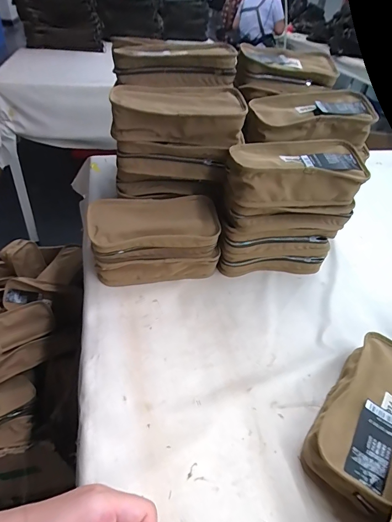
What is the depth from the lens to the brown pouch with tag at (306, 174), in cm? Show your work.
Opposite edges: (225, 177), (368, 171)
Real size across the line of sight ≈ 20.4 cm
Apparent size = √((368 − 225)² + (177 − 171)²) = 143 px
Focal length ≈ 330 px
Distance = focal length × real size ÷ apparent size = 330 × 20.4 ÷ 143 = 47.1 cm
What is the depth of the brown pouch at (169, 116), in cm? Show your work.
Opposite edges: (111, 112), (247, 114)
Real size across the line of sight ≈ 19.6 cm
Apparent size = √((247 − 111)² + (114 − 112)²) = 136 px
Distance = focal length × real size ÷ apparent size = 330 × 19.6 ÷ 136 = 47.6 cm
